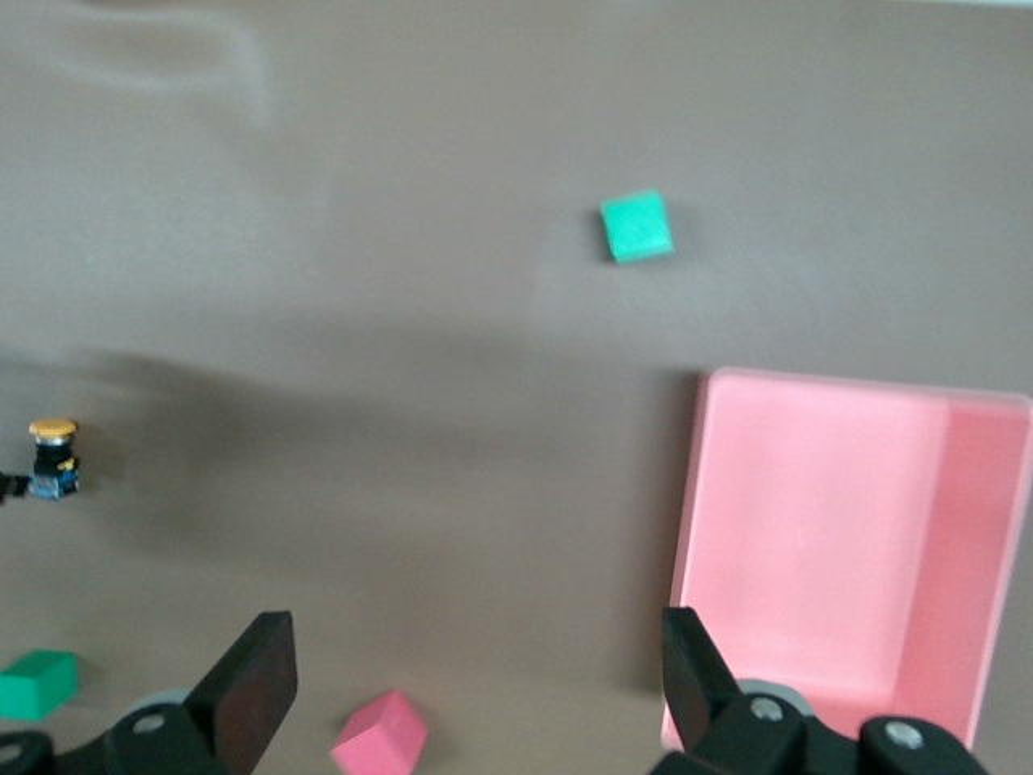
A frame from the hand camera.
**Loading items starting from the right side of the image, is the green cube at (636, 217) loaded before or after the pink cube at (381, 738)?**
before

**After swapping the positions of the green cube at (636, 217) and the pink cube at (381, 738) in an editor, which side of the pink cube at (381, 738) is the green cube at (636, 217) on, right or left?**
left

